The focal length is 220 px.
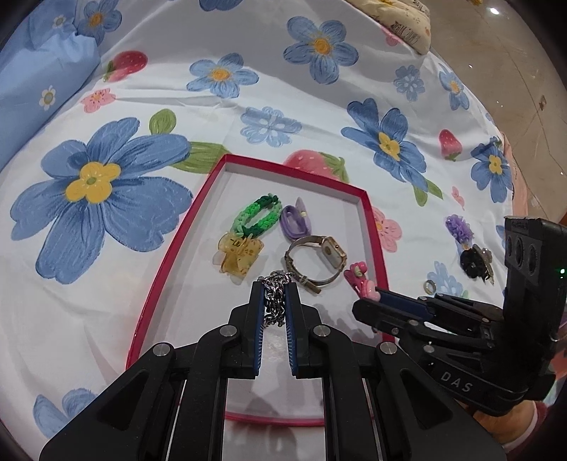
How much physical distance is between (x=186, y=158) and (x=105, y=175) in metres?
0.12

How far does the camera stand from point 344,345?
0.07m

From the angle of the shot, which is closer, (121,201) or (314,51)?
(121,201)

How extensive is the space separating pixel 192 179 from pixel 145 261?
0.12m

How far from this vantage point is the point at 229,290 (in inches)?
7.56

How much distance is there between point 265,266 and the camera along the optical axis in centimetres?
21.8

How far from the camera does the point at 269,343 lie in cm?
17.0

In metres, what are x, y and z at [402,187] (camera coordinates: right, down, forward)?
(0.256, -0.092, 0.374)

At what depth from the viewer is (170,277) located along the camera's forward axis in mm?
179

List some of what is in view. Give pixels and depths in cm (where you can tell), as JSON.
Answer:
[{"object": "silver chain", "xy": [275, 301]}, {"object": "purple scrunchie", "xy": [459, 227], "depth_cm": 35.8}, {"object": "purple tie", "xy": [296, 220]}, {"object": "gold ring", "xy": [430, 285]}, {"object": "gold watch", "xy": [319, 259], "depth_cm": 23.8}, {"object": "green braided band", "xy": [257, 216]}]

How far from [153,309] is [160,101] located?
36.6 centimetres

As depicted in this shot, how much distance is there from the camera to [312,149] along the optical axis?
358 mm

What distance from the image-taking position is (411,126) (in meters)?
0.48

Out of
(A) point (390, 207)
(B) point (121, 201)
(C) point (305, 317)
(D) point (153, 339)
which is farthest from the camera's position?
(A) point (390, 207)

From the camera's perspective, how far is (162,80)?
0.32 m

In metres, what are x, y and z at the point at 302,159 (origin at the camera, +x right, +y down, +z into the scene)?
(0.048, -0.121, 0.343)

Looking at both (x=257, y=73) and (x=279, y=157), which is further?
(x=257, y=73)

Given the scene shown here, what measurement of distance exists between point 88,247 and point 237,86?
15.11 inches
